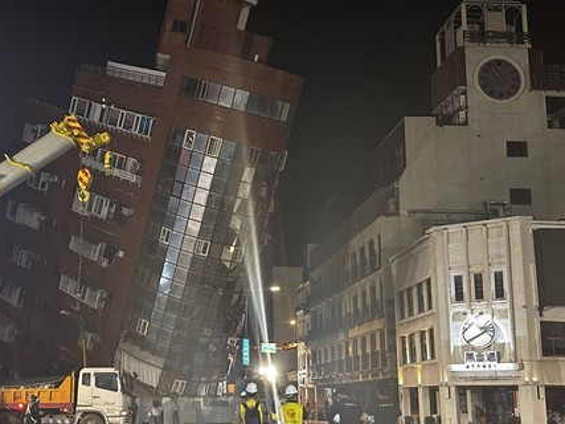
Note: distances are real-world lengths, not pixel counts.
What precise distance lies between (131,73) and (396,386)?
1164 inches

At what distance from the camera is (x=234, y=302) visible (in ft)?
191

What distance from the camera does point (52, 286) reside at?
55.5 metres

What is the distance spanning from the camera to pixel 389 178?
6140 centimetres

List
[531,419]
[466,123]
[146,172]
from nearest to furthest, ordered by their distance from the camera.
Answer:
[531,419]
[146,172]
[466,123]

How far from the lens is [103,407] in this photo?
30.5 meters

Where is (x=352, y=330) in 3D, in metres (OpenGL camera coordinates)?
(5.94, -10.27, -65.13)

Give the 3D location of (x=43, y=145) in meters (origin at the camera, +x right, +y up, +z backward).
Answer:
(-9.00, 2.53, -27.04)

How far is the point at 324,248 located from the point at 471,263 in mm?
32966

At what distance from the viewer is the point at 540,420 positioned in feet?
134

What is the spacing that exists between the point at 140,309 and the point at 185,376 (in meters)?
6.35

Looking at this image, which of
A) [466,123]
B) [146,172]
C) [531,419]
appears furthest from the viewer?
[466,123]

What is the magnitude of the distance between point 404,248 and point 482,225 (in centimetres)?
1214

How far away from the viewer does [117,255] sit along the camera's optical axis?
166ft

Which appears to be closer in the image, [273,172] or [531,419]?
[531,419]

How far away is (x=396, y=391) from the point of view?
5360 cm

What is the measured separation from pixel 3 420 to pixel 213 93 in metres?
28.7

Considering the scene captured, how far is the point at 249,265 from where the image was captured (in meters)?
55.8

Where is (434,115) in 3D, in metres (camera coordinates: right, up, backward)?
(11.79, 7.54, -60.54)

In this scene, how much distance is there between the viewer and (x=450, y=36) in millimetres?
62011

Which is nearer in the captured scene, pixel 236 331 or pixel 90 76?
pixel 90 76

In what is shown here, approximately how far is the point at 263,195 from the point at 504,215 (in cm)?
1693

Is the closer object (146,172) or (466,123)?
(146,172)
